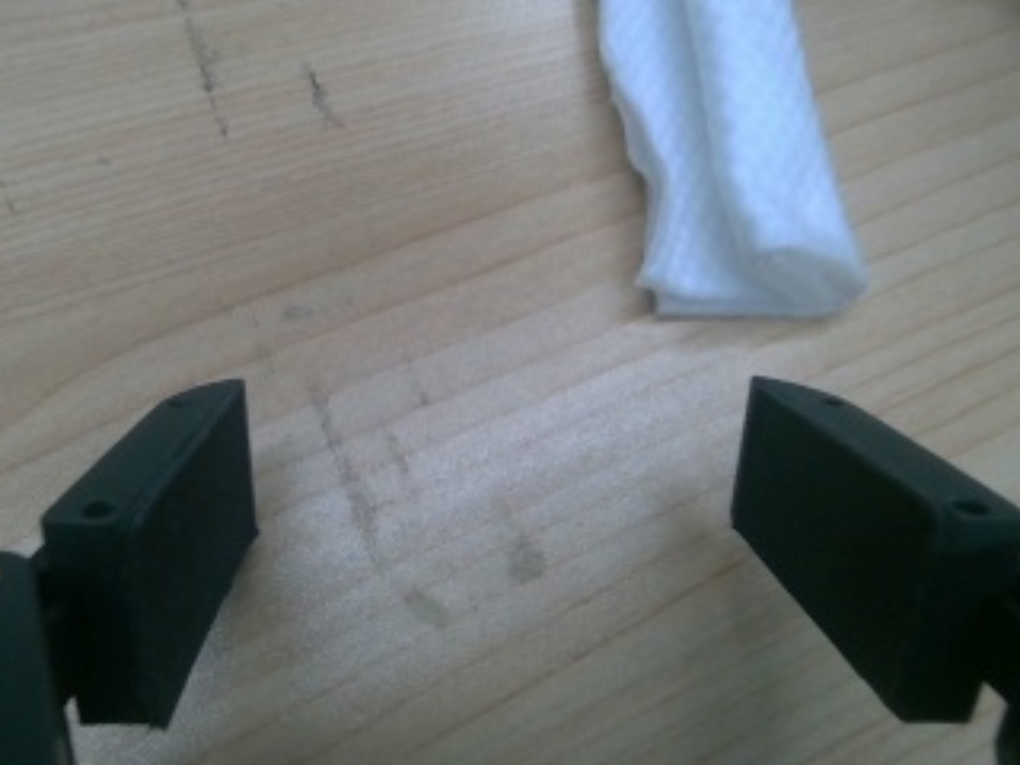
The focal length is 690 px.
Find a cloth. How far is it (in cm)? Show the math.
Location: (750, 243)
Opposite edges: (640, 170), (823, 140)
Span in pixels = sqrt((823 - 640)**2 + (170 - 140)**2) = 185 px
Actual span ~ 3.4 cm
Distance = focal length * actual span / span in pixels = 690 * 3.4 / 185 = 12.7 cm
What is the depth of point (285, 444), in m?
0.12
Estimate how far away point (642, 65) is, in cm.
14.2
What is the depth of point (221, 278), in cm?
12.8
